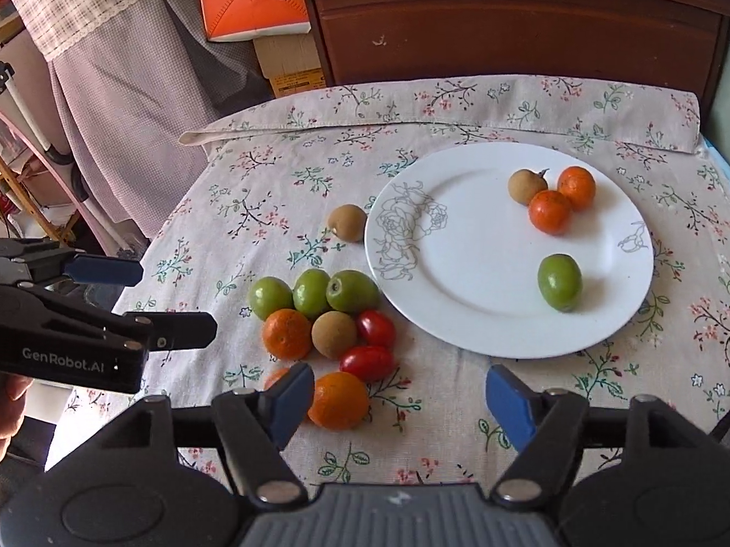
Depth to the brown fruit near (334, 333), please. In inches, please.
around 9.3 in
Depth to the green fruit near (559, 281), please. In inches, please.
around 8.9 in
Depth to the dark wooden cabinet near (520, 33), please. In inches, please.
around 13.5 in
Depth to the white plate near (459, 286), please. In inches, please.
around 10.3 in
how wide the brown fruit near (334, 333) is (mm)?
around 28 mm
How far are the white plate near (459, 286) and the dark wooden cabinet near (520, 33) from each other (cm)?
around 27.3 cm
